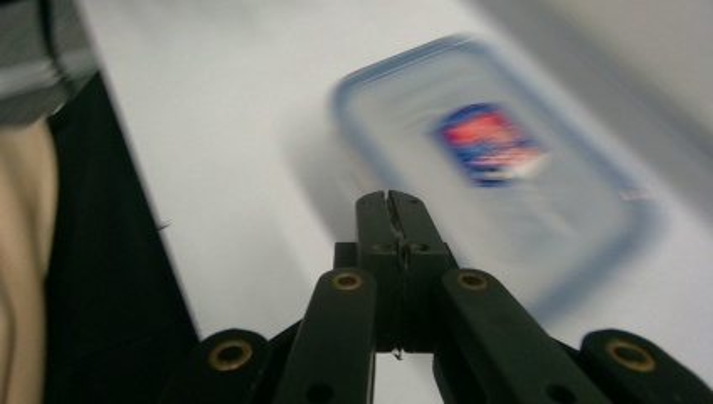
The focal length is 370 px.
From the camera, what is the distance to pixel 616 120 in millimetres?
246

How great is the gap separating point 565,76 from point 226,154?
0.786ft

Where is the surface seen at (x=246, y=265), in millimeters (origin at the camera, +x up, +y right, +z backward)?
(-31, -53, -176)

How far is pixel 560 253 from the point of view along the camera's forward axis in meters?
0.20

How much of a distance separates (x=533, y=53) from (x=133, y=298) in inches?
12.63

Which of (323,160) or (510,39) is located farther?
(510,39)

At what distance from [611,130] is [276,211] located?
0.22m

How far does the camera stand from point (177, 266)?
0.17 m

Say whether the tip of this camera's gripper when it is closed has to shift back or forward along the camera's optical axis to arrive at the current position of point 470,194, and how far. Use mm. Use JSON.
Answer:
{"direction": "forward", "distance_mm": 95}

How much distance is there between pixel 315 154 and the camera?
21.2cm

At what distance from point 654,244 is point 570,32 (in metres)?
0.17

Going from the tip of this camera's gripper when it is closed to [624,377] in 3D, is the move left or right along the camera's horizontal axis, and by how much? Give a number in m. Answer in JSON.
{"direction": "right", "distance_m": 0.029}

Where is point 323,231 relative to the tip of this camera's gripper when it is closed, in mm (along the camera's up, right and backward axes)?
(-9, -25, -76)

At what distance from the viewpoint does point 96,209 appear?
238 mm

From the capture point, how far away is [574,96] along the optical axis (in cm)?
25.3

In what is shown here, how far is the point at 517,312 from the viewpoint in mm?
63

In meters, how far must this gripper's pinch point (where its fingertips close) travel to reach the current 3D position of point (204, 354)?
0.07

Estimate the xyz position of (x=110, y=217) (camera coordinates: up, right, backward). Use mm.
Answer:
(-11, -160, -236)

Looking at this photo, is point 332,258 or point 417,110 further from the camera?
point 417,110

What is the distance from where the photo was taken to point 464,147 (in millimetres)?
223

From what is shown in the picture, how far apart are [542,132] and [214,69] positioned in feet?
0.70

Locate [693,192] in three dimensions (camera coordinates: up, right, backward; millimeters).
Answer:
(5, 208, -223)

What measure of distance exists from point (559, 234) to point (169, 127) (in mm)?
228

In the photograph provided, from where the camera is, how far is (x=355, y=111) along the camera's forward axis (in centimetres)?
22.9

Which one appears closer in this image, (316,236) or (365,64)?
(316,236)
